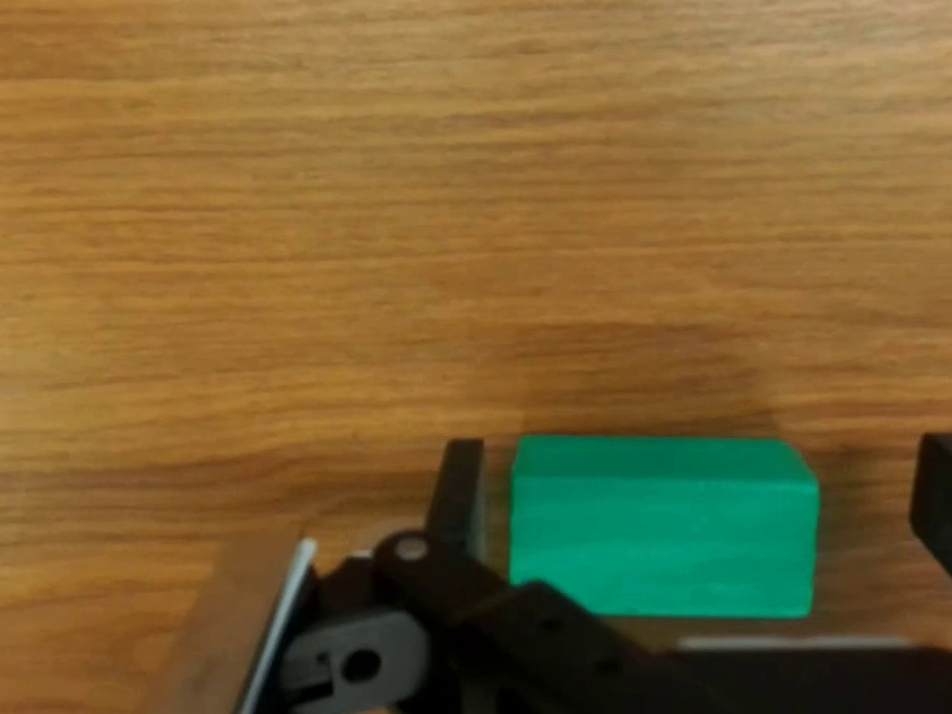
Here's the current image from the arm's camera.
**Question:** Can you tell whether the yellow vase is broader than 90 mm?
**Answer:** Yellow vase not visible.

**Question:** Tell me how wide the green block is.
**Answer:** 39 mm.

